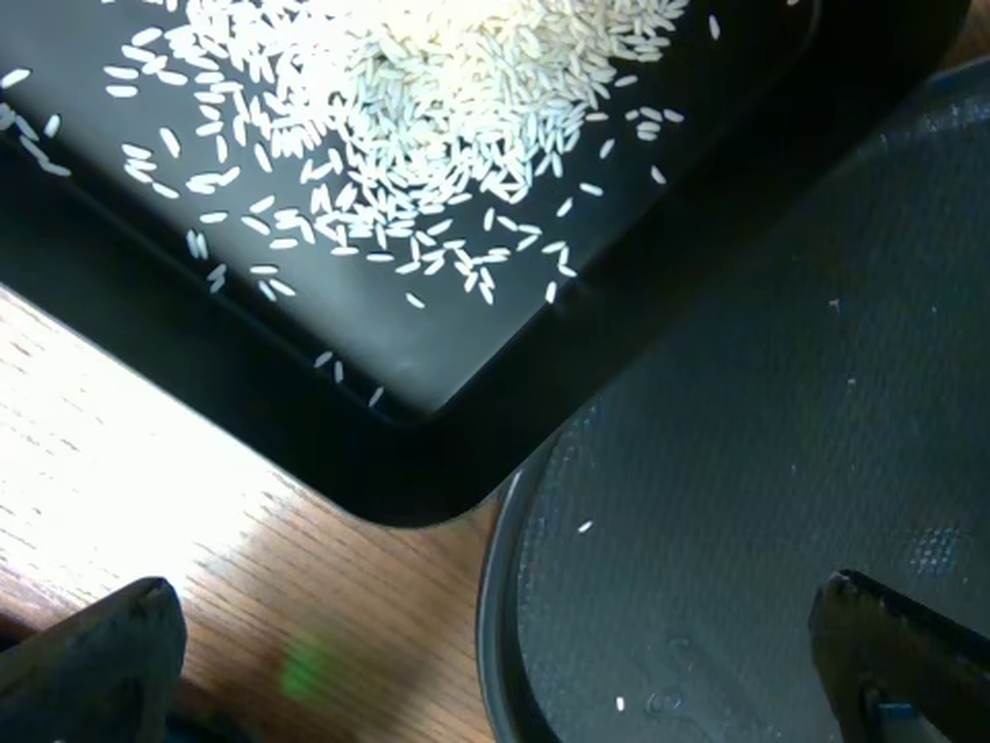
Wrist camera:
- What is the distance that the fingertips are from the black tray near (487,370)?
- approximately 109 millimeters
